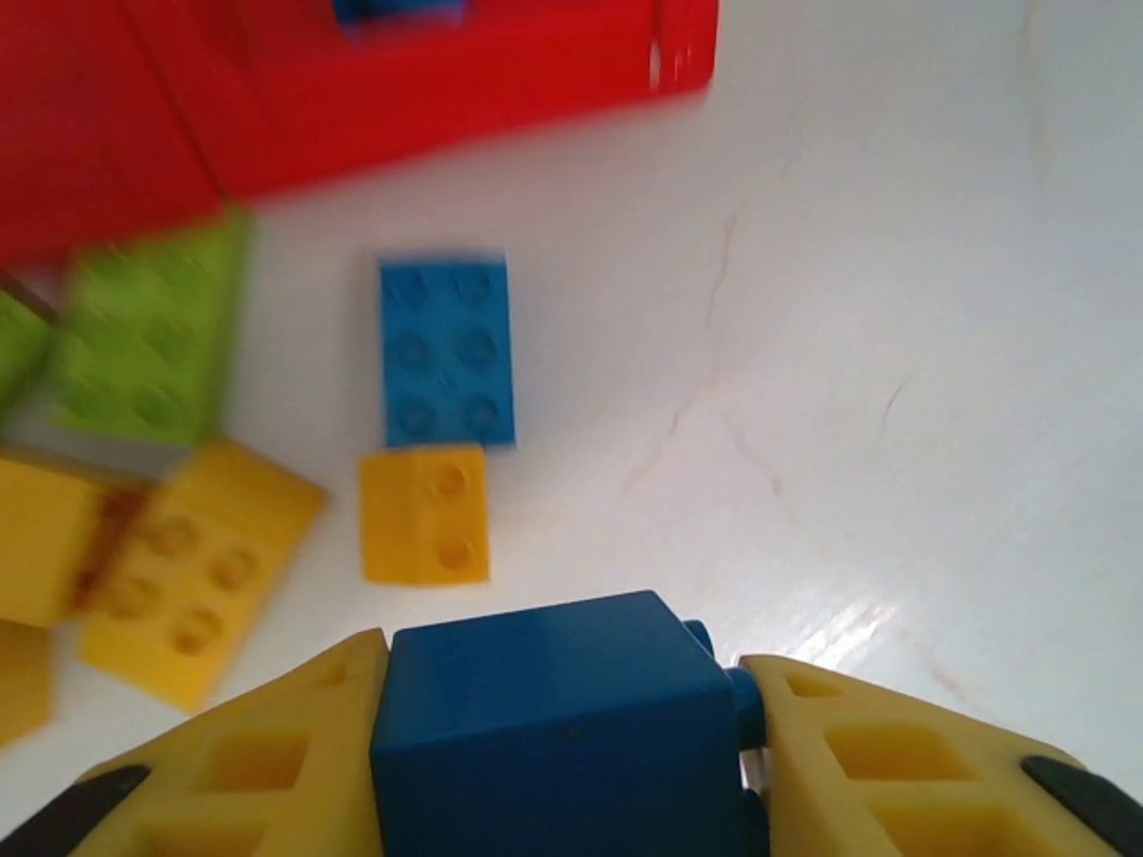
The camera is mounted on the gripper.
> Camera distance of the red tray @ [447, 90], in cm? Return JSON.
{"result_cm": 15.8}
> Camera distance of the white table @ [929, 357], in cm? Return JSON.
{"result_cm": 21.0}
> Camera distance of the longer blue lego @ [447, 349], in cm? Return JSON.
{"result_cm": 17.3}
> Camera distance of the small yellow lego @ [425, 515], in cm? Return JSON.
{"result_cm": 16.1}
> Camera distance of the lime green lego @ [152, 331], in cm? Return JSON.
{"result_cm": 16.5}
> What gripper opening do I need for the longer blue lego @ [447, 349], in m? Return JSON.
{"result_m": 0.031}
